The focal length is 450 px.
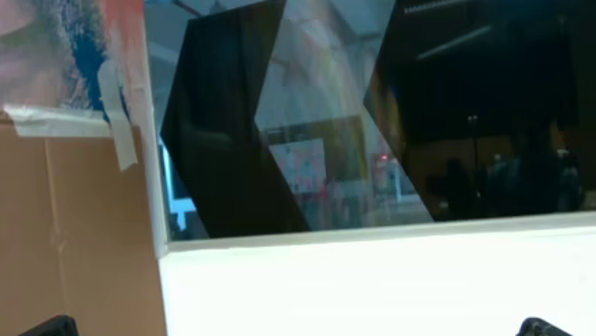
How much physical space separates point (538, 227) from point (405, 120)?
0.254 m

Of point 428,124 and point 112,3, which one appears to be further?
point 112,3

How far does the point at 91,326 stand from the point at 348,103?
0.540m

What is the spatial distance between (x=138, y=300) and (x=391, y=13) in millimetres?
649

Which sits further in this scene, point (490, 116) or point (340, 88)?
point (340, 88)

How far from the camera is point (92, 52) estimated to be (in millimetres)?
752

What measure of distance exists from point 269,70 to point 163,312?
492 millimetres

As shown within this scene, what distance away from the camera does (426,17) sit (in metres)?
0.719

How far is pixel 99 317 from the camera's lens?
694mm

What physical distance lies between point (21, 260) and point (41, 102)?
22.3 cm

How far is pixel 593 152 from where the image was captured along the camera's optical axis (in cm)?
65.0

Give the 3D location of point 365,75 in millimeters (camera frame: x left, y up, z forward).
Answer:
(-111, 152, 756)

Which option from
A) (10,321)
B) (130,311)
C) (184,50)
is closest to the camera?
(10,321)

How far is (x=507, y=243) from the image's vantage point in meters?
0.667

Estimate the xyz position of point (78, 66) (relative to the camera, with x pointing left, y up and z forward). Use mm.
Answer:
(350, 162, 719)

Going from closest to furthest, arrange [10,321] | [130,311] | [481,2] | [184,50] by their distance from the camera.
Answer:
[10,321] < [481,2] < [130,311] < [184,50]

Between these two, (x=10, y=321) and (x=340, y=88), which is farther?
(x=340, y=88)

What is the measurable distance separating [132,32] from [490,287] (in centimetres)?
76.3

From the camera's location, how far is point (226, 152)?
0.846 m

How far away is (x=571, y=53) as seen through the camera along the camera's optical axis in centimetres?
65.6

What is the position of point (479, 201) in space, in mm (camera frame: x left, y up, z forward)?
(-282, -52, 702)

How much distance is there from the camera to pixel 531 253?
657mm

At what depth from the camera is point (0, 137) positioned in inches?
22.58
